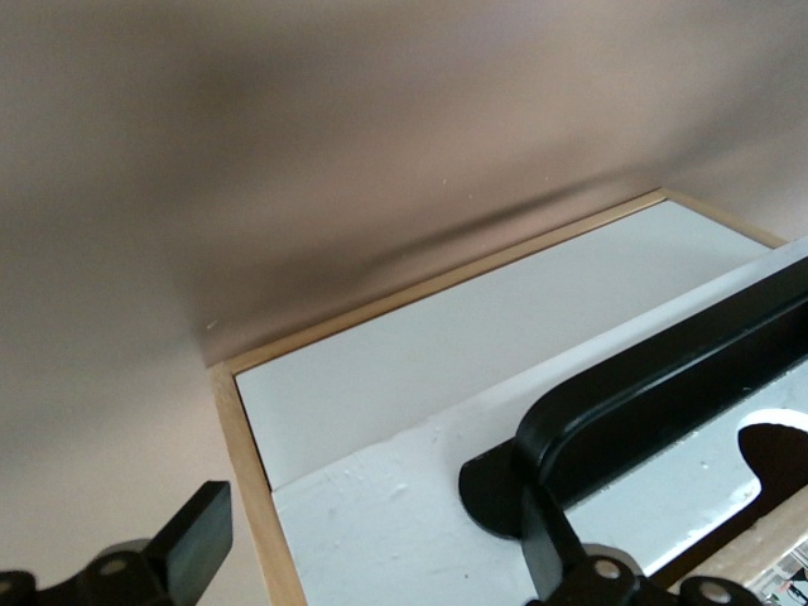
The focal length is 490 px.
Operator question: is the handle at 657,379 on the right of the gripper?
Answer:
Yes.
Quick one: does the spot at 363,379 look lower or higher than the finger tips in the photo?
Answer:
In the photo, the spot at 363,379 appears higher than the finger tips.
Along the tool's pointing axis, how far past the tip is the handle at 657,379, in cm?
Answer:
Still 0.9 centimeters.
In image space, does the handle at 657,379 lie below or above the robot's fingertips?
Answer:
In the image, the handle at 657,379 is above the robot's fingertips.
